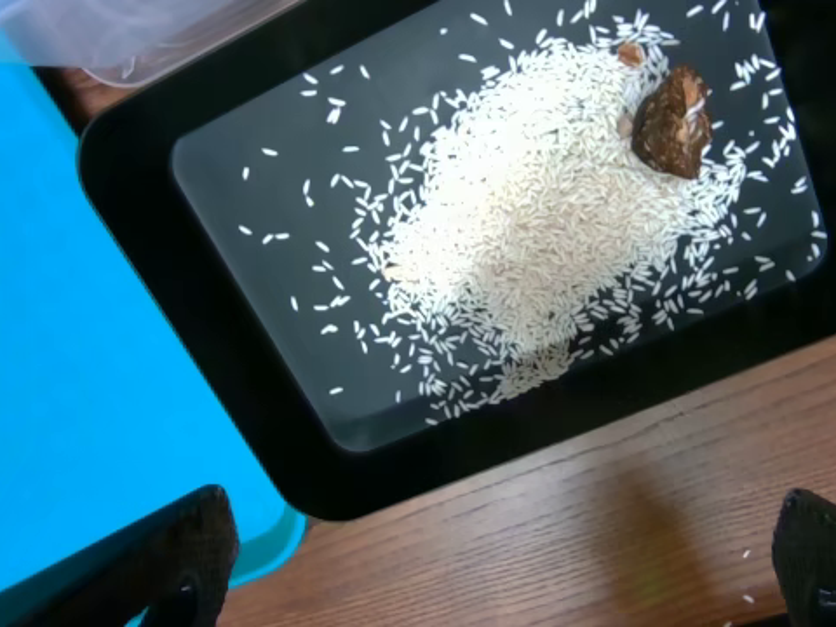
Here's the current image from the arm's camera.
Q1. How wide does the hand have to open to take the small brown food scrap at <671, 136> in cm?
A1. Roughly 2.8 centimetres

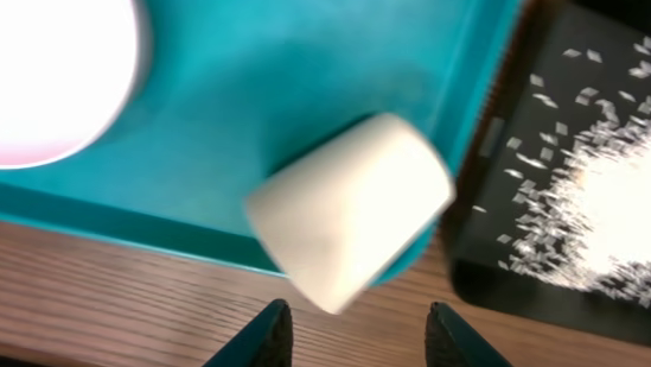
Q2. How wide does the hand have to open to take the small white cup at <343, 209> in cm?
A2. Roughly 8.7 centimetres

